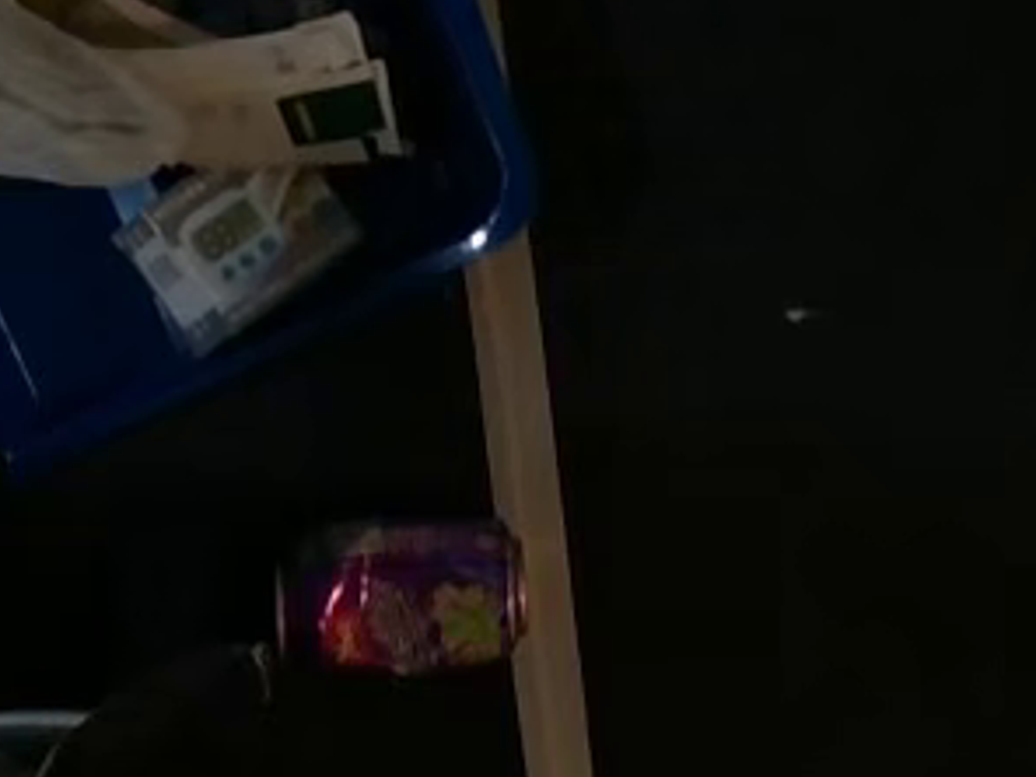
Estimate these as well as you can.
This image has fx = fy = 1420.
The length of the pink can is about 9 cm.
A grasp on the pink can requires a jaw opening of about 6 cm.
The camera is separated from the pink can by 52 cm.
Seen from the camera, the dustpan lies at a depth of 53 cm.
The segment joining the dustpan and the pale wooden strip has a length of 27 cm.
